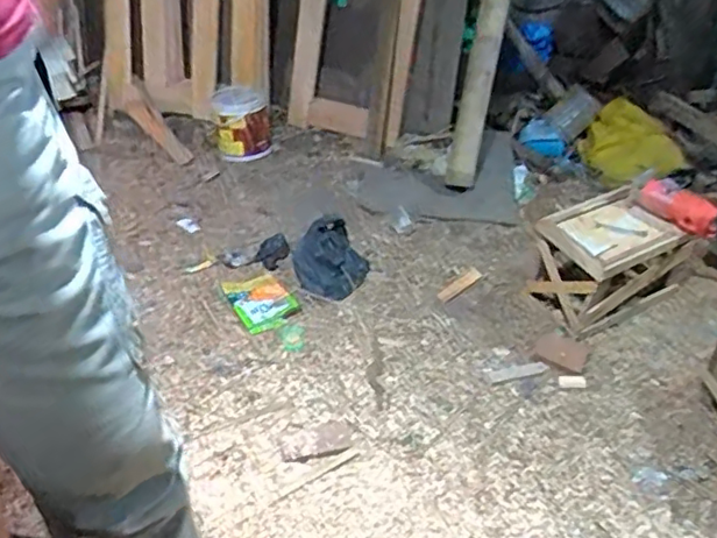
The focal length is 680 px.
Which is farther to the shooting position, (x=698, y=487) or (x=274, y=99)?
(x=274, y=99)

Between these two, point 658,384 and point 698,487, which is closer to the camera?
point 698,487

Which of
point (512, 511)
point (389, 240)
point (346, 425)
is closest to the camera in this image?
point (512, 511)

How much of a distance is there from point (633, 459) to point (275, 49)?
1.82 metres

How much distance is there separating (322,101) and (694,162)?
1.36 metres

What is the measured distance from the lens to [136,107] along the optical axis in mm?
2456

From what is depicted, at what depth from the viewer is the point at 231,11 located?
2360 millimetres

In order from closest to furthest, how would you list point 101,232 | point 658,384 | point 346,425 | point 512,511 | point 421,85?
point 101,232 → point 512,511 → point 346,425 → point 658,384 → point 421,85

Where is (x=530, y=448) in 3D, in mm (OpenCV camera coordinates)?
(351, 367, 1378)

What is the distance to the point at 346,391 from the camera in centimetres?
147.4

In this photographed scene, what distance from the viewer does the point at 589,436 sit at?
1.42 m

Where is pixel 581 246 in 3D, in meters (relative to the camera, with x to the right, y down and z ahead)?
(0.507, -0.052, 1.534)

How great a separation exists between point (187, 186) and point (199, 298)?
65.3 centimetres

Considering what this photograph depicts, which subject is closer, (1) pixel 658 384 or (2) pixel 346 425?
(2) pixel 346 425

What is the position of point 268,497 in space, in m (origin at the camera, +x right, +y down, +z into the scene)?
(-0.161, 0.408, 1.214)

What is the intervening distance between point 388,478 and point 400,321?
0.49 meters

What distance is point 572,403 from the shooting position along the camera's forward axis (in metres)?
1.50

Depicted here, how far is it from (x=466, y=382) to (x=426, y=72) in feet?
4.26

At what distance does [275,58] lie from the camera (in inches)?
96.66

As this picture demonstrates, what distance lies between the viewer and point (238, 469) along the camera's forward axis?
1.28 metres

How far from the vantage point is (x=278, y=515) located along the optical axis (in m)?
1.19

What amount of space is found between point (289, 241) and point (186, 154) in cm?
65.9

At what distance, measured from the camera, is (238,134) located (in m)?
2.27
